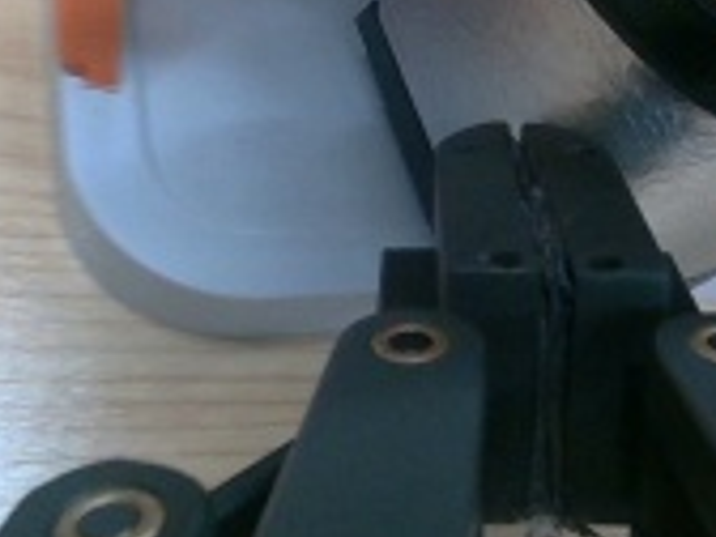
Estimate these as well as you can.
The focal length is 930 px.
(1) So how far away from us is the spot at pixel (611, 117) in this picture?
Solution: Estimated at 0.092 m.
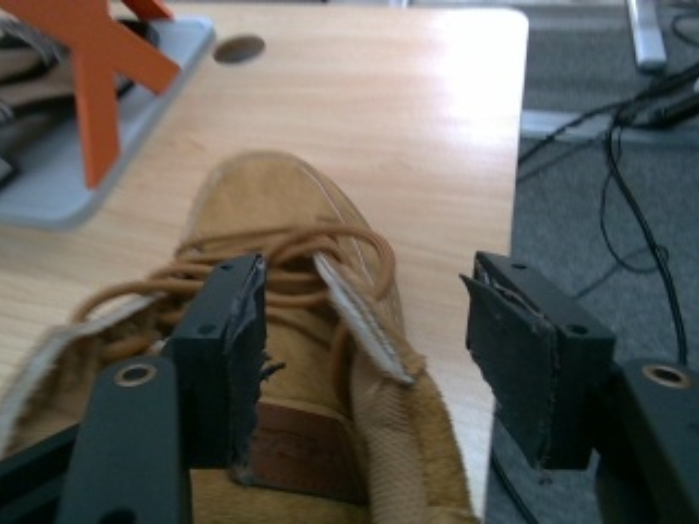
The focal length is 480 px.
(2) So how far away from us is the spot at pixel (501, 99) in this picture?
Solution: Estimated at 0.359 m.
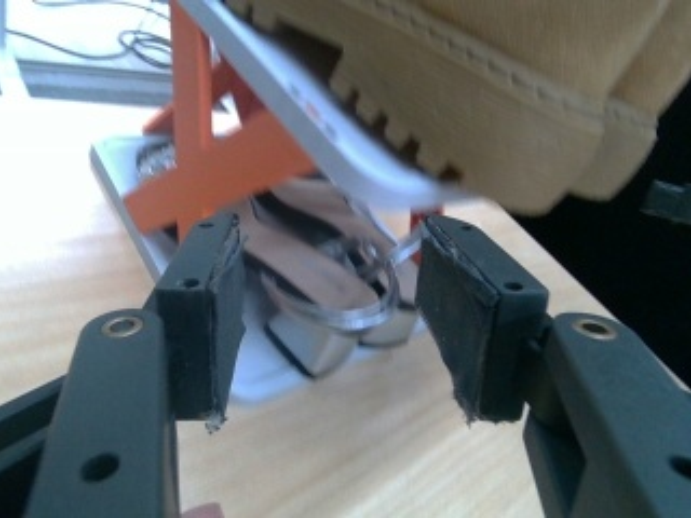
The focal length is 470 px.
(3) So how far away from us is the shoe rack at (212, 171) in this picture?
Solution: Estimated at 0.238 m.
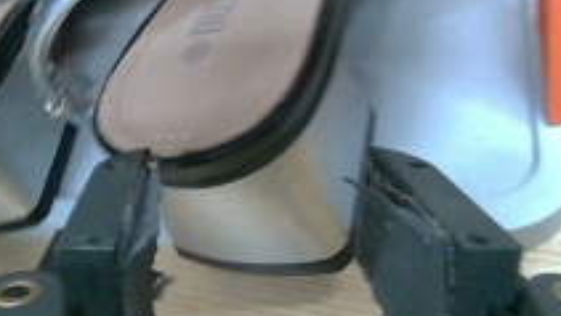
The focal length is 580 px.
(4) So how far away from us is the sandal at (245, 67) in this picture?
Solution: Estimated at 0.130 m.
